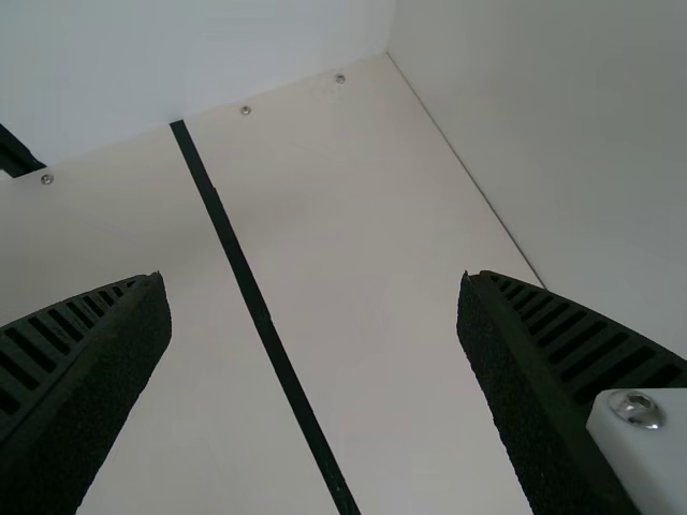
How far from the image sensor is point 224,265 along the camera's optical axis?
0.484 metres

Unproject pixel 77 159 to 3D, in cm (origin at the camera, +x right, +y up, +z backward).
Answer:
(-33.3, 12.2, -52.2)

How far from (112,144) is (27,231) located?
0.469 feet

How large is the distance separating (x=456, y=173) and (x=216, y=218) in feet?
1.015

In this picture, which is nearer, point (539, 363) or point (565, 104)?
point (539, 363)

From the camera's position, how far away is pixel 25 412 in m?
0.066

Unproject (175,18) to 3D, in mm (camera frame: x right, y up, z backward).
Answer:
(-174, 246, -431)

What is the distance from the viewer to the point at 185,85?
0.508m

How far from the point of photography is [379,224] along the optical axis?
1.689 ft

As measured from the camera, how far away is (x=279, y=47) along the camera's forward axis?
1.721ft

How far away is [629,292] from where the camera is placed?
398 millimetres

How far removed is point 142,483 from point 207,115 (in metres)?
0.434

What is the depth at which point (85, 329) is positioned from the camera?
8.7 cm

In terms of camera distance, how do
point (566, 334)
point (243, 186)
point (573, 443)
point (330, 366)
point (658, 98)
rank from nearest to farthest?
point (573, 443), point (566, 334), point (658, 98), point (330, 366), point (243, 186)

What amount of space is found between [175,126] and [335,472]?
458 mm

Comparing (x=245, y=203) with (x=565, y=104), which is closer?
(x=565, y=104)

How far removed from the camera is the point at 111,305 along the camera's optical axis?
9.6 cm

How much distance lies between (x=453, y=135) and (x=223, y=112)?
0.306 m

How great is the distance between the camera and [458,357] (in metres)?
0.462

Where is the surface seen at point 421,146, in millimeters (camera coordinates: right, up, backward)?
(102, 147, -560)

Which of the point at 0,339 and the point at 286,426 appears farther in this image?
the point at 286,426

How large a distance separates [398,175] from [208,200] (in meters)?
0.239

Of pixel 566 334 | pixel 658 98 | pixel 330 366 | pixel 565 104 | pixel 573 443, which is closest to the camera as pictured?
pixel 573 443
